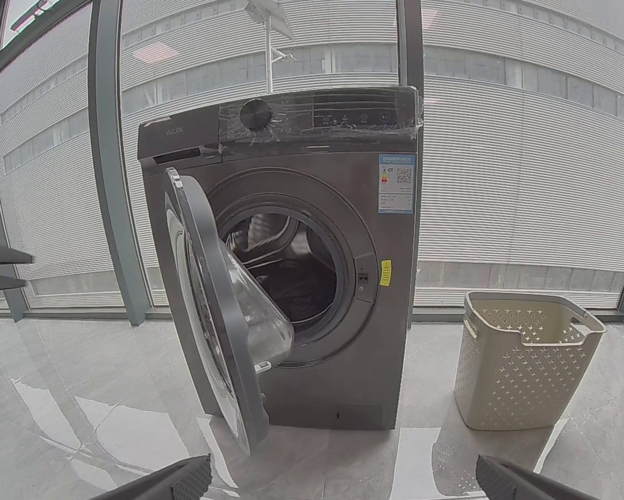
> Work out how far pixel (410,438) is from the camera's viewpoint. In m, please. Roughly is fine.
0.65m
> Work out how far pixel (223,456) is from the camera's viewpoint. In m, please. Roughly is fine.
0.63m
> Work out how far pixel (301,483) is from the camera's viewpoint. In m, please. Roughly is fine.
0.54m
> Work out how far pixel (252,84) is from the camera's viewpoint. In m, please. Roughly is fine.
1.25m
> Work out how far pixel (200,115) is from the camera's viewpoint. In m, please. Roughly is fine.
0.56m
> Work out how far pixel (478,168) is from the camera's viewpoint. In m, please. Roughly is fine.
1.14m
